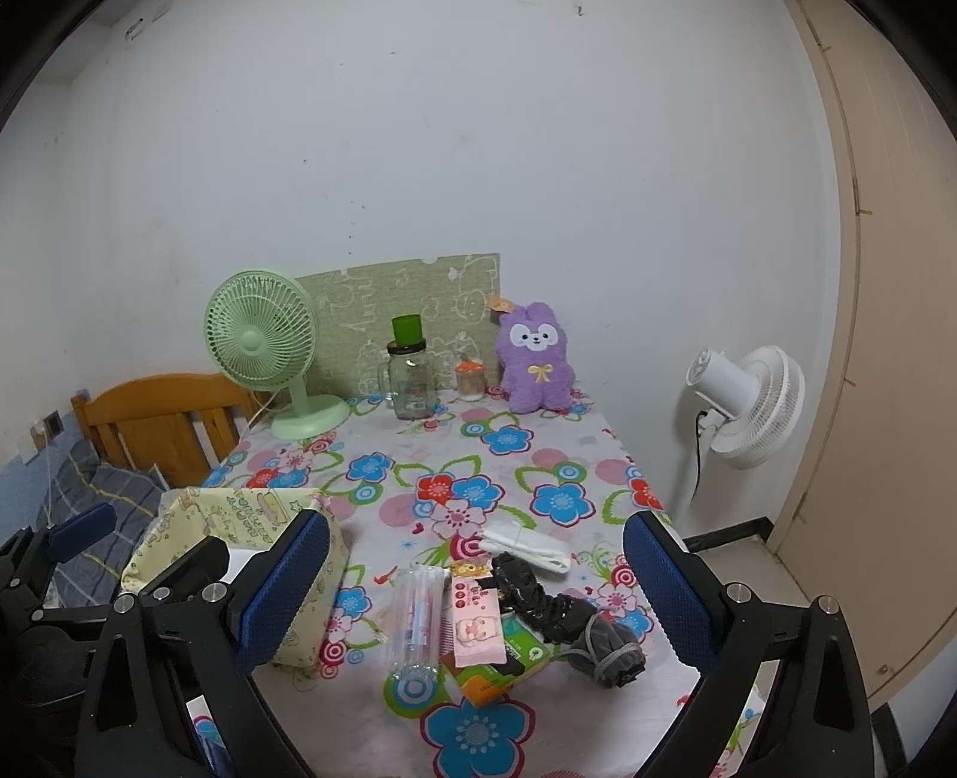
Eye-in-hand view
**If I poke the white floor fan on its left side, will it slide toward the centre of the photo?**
no

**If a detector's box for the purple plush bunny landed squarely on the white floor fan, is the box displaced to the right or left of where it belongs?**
right

